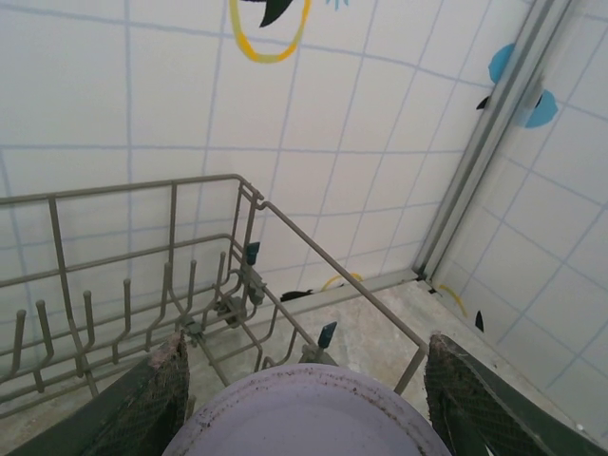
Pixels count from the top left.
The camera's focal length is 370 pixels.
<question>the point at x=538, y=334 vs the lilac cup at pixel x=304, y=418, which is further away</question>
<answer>The point at x=538, y=334</answer>
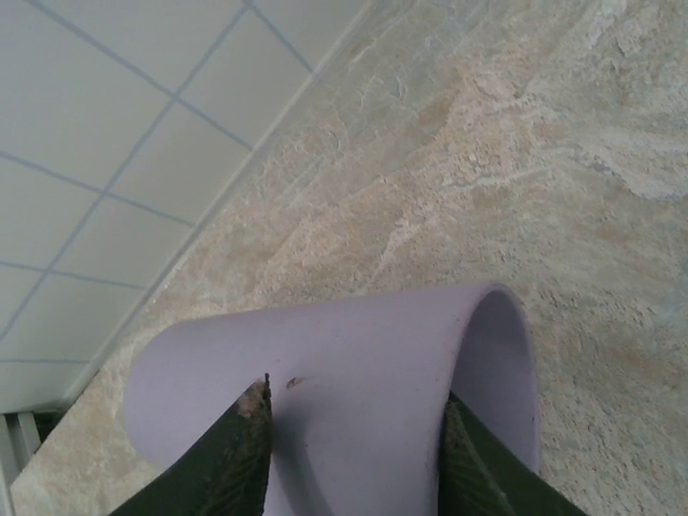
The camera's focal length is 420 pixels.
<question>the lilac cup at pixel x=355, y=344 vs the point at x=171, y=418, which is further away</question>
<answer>The point at x=171, y=418</answer>
